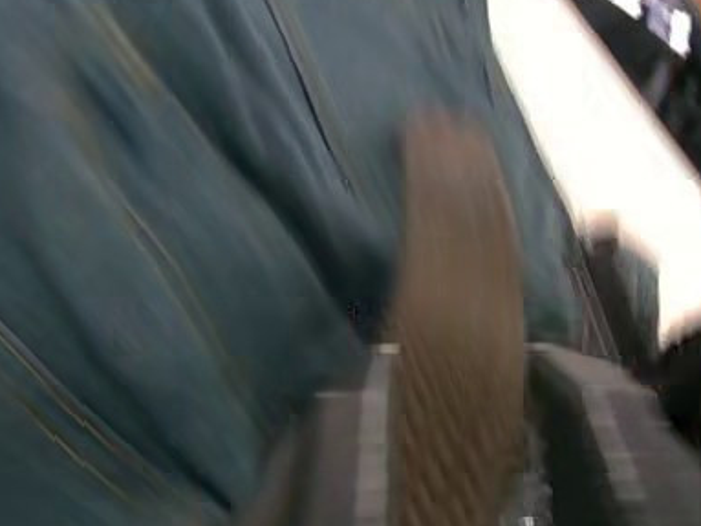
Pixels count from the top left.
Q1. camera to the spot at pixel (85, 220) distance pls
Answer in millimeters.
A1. The depth is 159 mm.

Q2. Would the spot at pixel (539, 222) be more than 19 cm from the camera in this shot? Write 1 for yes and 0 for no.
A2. 1

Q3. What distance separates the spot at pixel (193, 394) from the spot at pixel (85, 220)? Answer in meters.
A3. They're about 0.044 m apart.

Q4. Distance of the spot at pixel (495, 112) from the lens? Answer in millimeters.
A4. Its depth is about 367 mm.

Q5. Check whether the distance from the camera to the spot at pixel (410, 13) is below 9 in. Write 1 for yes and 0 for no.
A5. 0

